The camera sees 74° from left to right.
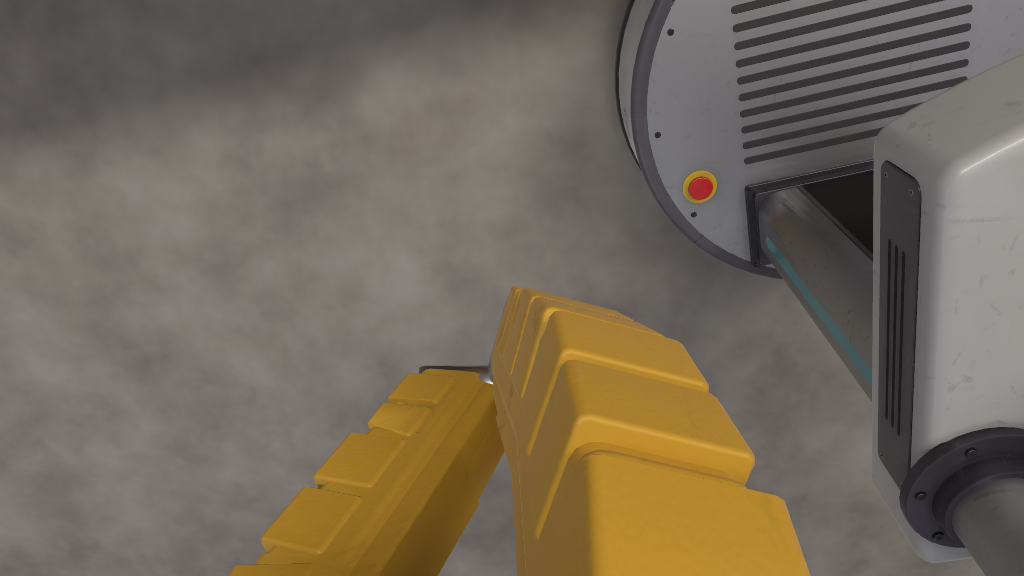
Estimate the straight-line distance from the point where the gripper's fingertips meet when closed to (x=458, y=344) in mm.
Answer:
1246

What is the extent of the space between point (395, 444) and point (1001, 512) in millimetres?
379

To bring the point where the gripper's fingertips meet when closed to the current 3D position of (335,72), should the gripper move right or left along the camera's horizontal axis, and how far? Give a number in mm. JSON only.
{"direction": "left", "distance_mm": 293}

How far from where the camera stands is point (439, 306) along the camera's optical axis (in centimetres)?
133.6

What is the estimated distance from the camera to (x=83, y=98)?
115.4 centimetres

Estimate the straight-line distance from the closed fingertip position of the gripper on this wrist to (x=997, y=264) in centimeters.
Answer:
30.8

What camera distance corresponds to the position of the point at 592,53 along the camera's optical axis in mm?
1107

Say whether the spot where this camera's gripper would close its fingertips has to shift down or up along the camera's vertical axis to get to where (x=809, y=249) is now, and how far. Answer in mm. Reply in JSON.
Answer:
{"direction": "up", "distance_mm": 65}

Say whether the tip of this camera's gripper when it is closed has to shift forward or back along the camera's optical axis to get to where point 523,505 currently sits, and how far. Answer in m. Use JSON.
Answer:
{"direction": "back", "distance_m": 0.068}

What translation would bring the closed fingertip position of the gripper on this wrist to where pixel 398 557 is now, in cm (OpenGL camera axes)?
(-1.8, -2.0, 3.8)

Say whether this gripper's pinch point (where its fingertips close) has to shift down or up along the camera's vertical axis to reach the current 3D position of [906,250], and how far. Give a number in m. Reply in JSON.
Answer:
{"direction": "up", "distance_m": 0.040}

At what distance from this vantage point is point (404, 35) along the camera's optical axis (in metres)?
1.099

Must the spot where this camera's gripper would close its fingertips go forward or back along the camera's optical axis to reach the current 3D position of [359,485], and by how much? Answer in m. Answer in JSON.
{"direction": "back", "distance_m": 0.027}

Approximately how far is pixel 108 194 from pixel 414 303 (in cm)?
58.4

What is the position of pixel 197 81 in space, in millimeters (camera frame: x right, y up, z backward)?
(-525, 345, -1138)

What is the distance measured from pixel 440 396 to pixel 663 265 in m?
1.197

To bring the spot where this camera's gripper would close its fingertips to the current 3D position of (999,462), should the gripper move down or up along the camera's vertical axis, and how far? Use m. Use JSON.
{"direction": "down", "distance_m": 0.076}

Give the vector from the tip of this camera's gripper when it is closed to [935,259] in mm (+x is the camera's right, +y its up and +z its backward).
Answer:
(209, 35, -200)

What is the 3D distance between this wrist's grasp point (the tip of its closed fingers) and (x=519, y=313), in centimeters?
3.7

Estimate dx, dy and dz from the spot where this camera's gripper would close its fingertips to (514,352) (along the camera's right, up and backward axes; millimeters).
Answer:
(-1, 11, 39)
